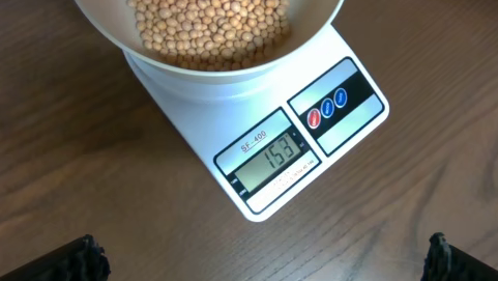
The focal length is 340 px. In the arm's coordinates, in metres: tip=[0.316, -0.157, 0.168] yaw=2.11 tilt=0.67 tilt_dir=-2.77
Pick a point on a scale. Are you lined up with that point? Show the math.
Scale: pixel (286, 152)
Going straight down, the gripper lands at: (238, 229)
Error right in the picture ~ 0.035 m
Error up in the picture ~ 0.058 m
Picture right, in the arm's axes = (cos(yaw), sin(yaw)) = (cos(2.11), sin(2.11)) = (-0.513, 0.858)
Picture up, in the arm's axes = (-sin(yaw), cos(yaw)) = (-0.858, -0.513)
Move = error right * picture right + error up * picture up = 0.035 * (-0.513, 0.858) + 0.058 * (-0.858, -0.513) = (-0.068, 0.000) m
New position = tip + move = (0.316, -0.157) + (-0.068, 0.000) = (0.248, -0.157) m
Distance to move = sqrt((-0.068)**2 + 0.000**2) = 0.068 m
Lined up (within 0.02 m)? 0.068 >= 0.02, so no
